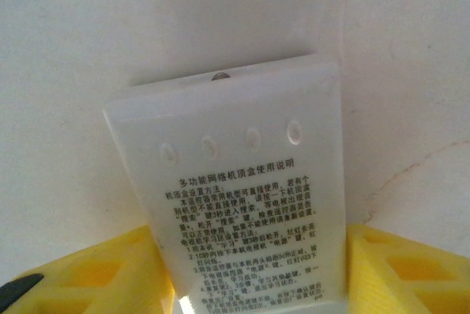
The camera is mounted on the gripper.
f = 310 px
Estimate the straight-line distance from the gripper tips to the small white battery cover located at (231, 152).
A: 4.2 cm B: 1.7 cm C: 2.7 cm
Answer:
A: 4.2 cm
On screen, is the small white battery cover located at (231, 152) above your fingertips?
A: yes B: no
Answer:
A: yes
